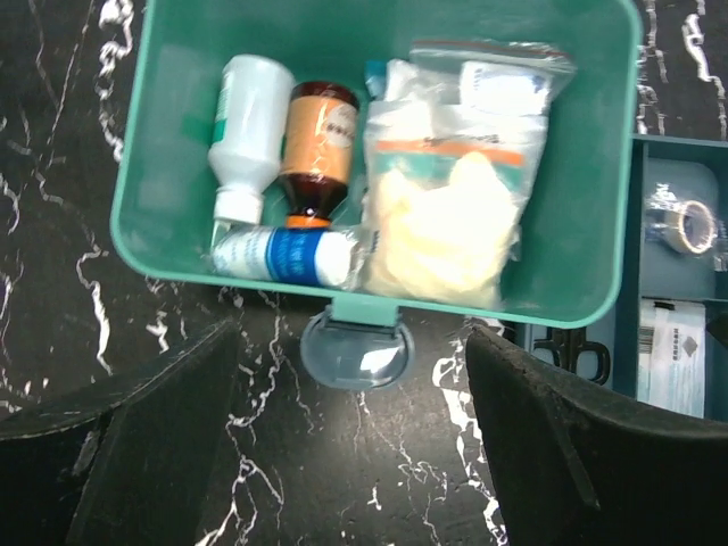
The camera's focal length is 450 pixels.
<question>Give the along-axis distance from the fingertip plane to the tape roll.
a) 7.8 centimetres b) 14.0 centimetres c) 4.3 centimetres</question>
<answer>b</answer>
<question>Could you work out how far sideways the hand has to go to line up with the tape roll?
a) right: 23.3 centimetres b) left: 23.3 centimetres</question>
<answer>a</answer>
